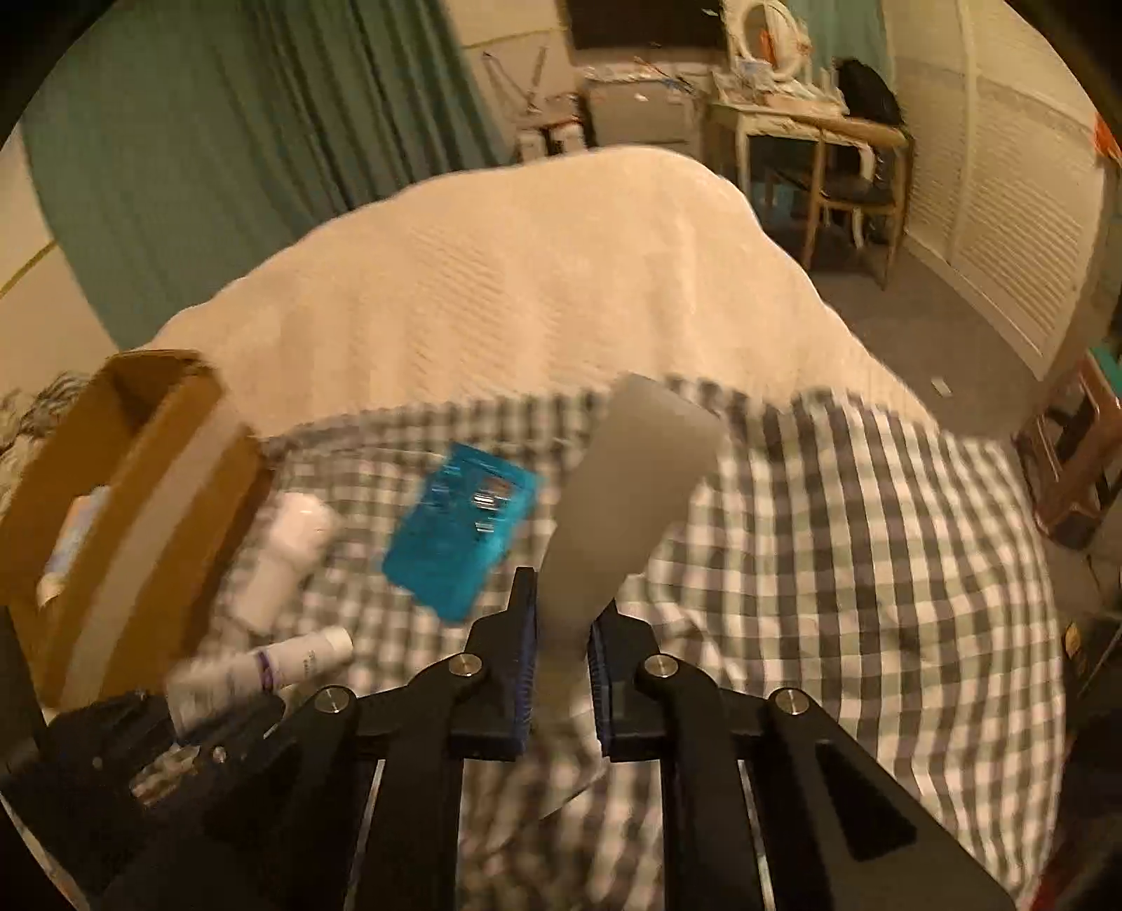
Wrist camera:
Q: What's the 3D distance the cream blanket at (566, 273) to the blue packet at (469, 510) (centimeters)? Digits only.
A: 23.9
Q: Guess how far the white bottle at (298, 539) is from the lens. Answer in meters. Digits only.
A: 0.236
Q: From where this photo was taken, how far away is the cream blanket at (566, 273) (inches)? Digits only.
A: 14.2
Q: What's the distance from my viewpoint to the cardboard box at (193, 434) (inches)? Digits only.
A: 8.5
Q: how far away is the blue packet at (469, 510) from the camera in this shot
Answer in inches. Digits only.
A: 9.6
